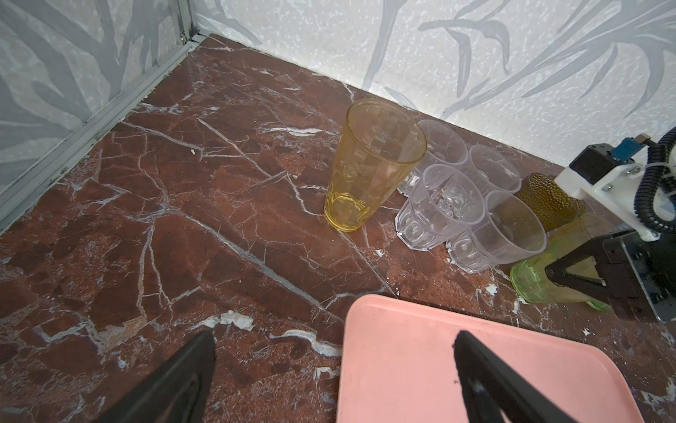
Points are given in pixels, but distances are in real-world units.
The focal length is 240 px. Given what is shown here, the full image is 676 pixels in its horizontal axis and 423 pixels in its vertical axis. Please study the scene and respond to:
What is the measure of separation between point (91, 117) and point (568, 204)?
0.715m

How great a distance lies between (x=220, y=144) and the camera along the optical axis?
338 millimetres

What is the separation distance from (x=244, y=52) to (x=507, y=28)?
0.505 metres

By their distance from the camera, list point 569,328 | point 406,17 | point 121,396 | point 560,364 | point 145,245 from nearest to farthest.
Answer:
point 121,396
point 145,245
point 560,364
point 569,328
point 406,17

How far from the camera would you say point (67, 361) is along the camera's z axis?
7.36 inches

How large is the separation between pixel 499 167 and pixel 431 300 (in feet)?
0.739

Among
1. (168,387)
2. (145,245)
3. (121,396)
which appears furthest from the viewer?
(145,245)

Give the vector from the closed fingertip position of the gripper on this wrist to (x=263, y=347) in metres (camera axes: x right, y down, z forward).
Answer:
(-0.070, 0.071, 0.134)

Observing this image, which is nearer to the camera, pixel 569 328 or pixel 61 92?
pixel 61 92

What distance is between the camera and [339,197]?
27.1cm

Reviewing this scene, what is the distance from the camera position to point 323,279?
279 mm

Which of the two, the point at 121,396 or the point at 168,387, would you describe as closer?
the point at 168,387

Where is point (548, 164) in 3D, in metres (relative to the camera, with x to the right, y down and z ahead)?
(0.529, -0.108, 0.591)

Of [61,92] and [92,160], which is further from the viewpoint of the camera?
[61,92]

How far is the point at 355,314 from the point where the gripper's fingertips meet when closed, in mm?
179

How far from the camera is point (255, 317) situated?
0.239 meters

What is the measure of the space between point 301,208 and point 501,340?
0.301m

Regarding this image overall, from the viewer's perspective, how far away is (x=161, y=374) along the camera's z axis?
0.069m

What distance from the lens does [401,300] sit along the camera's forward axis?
0.277 meters

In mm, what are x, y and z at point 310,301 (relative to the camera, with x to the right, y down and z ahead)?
(-29, 93, 262)

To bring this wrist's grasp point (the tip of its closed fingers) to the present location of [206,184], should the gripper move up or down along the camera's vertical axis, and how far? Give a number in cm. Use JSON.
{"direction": "up", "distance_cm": 8.1}

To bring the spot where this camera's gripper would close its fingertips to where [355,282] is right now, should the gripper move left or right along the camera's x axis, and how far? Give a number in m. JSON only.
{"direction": "right", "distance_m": 0.023}

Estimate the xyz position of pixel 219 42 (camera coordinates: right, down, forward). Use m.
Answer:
(-0.230, -0.307, 0.463)

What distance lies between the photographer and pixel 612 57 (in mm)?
457

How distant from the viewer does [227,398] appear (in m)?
0.202

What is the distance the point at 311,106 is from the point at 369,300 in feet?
1.096

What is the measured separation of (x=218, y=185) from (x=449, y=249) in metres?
0.334
